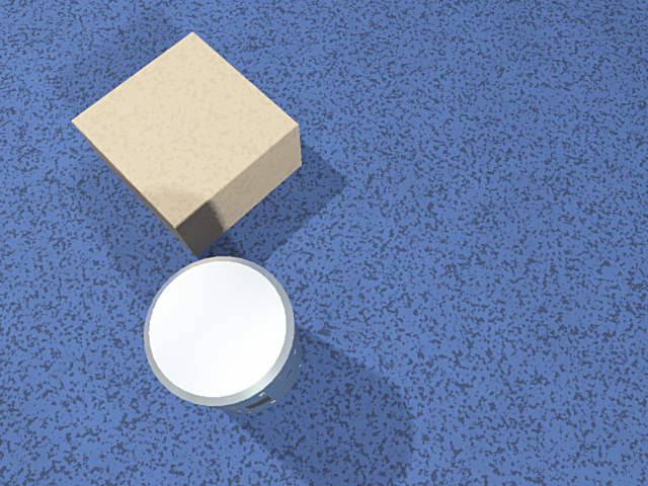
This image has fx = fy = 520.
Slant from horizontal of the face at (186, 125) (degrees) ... 0°
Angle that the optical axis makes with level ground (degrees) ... 70°
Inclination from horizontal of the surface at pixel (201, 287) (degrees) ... 0°
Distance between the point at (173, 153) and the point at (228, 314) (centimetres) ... 14 centimeters
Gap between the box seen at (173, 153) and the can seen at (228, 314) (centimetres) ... 5 centimeters
